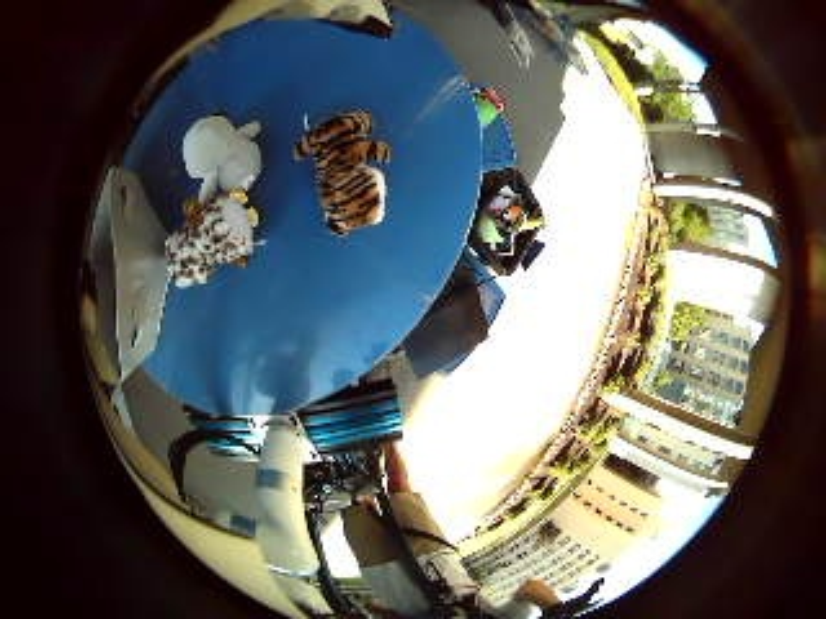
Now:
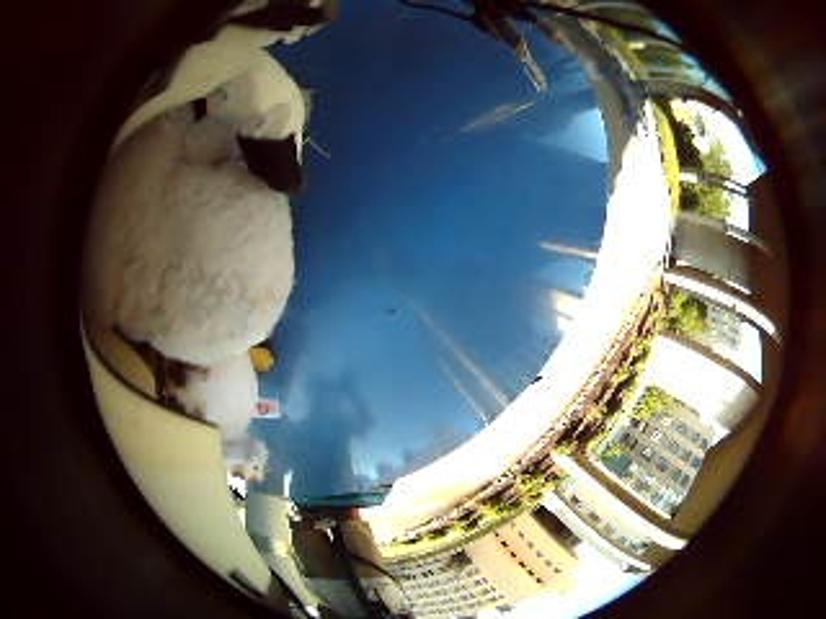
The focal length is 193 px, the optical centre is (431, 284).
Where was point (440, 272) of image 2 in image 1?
hidden
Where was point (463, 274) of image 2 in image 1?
hidden
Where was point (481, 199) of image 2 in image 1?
hidden
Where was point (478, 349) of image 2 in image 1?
hidden
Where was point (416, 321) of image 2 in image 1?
hidden
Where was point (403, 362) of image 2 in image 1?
hidden
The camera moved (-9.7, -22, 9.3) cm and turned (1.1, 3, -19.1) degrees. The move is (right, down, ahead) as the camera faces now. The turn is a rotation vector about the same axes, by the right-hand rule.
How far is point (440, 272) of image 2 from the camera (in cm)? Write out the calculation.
Same point in image 1: hidden, so can't triangulate
Estimated depth ≈ 15.1 cm
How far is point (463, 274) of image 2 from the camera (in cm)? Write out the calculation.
Same point in image 1: hidden, so can't triangulate
Estimated depth ≈ 16.0 cm
